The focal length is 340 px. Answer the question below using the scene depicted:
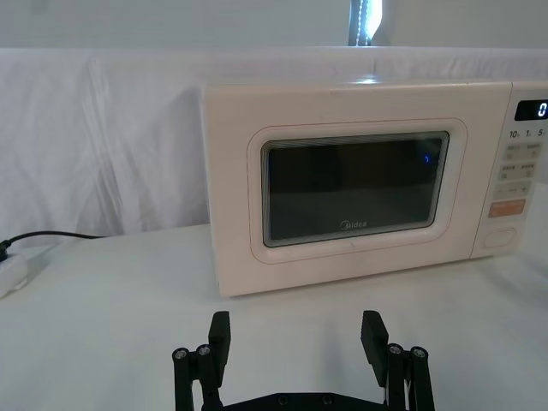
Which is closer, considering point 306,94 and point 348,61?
point 306,94

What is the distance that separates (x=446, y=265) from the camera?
0.48m

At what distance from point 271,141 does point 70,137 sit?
1.356 ft

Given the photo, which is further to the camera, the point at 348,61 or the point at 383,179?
the point at 348,61

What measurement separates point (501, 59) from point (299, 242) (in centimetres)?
73.1

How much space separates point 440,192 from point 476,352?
7.32 inches

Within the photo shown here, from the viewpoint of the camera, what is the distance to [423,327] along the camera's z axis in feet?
1.22

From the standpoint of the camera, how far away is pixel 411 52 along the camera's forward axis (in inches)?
27.95

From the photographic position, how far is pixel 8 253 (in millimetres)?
470

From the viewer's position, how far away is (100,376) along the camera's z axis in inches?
12.39

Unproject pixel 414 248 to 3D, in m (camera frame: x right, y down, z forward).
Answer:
(0.183, 0.058, 0.448)

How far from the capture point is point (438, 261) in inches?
18.46

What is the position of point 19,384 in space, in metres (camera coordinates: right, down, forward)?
(-0.236, 0.164, 0.308)

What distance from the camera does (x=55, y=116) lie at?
55.1 centimetres

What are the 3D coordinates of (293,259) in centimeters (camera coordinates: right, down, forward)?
(1.9, 6.4, 40.4)

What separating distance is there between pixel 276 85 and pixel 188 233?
1.132 ft

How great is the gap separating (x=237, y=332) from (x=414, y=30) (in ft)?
3.06

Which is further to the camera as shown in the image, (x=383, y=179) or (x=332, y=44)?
(x=332, y=44)

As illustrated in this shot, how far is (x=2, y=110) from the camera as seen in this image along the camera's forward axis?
52.8cm

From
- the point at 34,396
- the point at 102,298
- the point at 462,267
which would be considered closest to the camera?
the point at 34,396

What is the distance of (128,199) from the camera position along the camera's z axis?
629 mm

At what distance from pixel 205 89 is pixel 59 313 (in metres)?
0.31

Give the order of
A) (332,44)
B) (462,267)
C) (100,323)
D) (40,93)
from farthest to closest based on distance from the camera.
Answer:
(332,44), (40,93), (462,267), (100,323)
